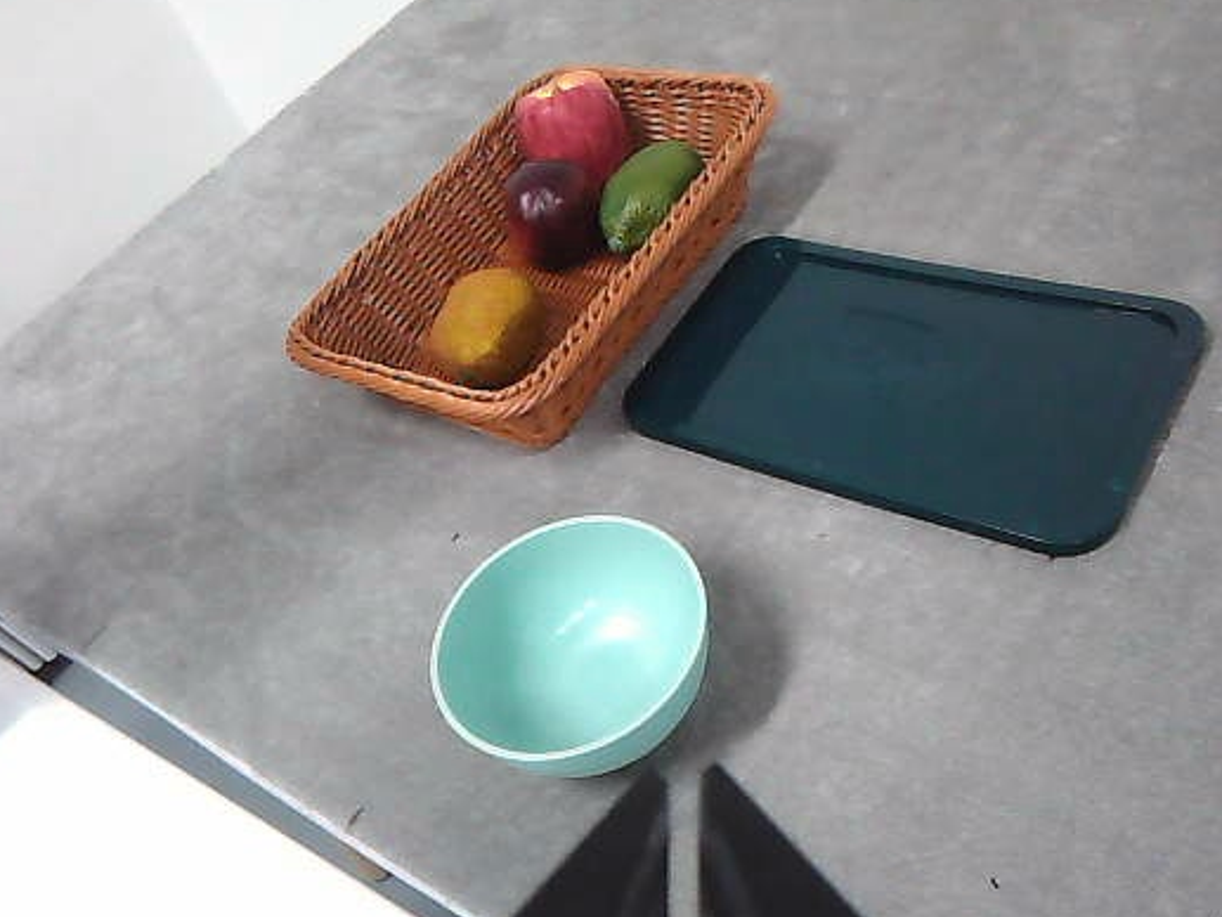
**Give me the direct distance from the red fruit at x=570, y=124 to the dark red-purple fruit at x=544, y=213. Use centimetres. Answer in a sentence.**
The direct distance between the red fruit at x=570, y=124 and the dark red-purple fruit at x=544, y=213 works out to 7.2 cm.

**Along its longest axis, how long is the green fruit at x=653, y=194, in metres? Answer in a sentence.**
The true length of the green fruit at x=653, y=194, not its pixel size, is 0.075 m.

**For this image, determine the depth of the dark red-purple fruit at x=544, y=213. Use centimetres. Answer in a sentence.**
The dark red-purple fruit at x=544, y=213 sits 63.1 cm from the camera.

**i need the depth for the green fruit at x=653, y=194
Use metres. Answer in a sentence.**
In camera coordinates, the green fruit at x=653, y=194 has a depth of 0.616 m.

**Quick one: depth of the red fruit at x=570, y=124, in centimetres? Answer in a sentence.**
Looking through the camera, the red fruit at x=570, y=124 is about 66.1 cm away.

